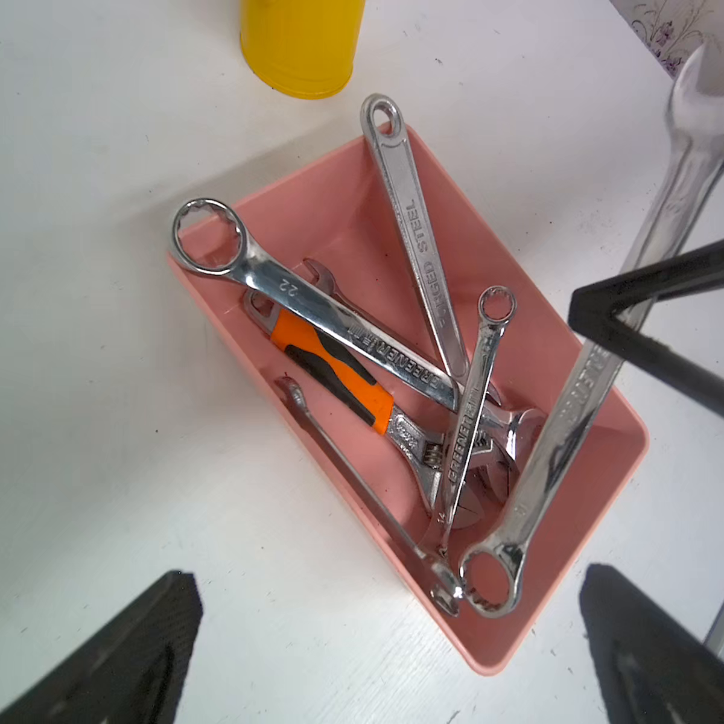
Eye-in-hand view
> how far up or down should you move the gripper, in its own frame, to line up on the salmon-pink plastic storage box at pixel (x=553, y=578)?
Move 9.0 centimeters down.
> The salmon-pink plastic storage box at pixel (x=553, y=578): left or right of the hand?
The answer is right.
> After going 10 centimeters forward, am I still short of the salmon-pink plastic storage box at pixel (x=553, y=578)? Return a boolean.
False
